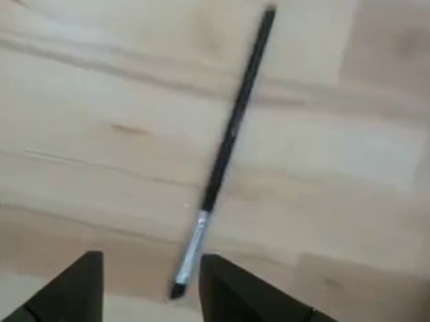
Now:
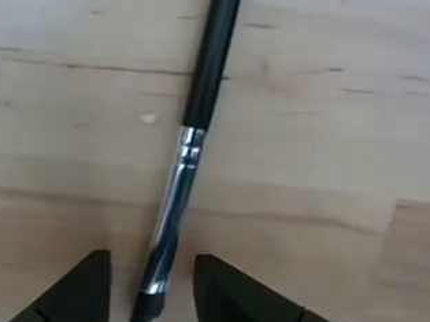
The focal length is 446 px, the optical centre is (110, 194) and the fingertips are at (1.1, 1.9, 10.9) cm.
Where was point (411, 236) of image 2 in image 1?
[310, 271]
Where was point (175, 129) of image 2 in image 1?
[197, 211]
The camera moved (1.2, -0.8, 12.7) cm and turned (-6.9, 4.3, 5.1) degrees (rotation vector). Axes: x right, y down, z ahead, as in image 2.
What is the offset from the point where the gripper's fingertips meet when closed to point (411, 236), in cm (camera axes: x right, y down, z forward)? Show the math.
In image 1: (310, 271)
Lens distortion: small
Corrected for the turn = (310, 271) rotated by (6.9, -4.3, -5.1) degrees = (273, 199)
Parallax in x = 273 - 411 = -138 px
Pixels from centre = 273 - 110 = 163 px
Depth = (focal length * move right - pixels from centre * move ahead) / parallax = (446 * 1.2 - 163 * 12.7) / (-138) = (535.2 - 2070.1) / (-138) = -1534.9 / (-138) = 11.1 cm
Right of the camera = (x - centre x) * depth / focal length = (411 - 110) * 11.1 / 446 = 7.5 cm
Down from the camera = (y - centre y) * depth / focal length = (236 - 194) * 11.1 / 446 = 1.0 cm
Offset = (right, down, depth) - fingertips = (7.5, 1.0, 11.1) - (1.1, 1.9, 10.9) = (6.4, -0.9, 0.2) cm
Between the fingers? no
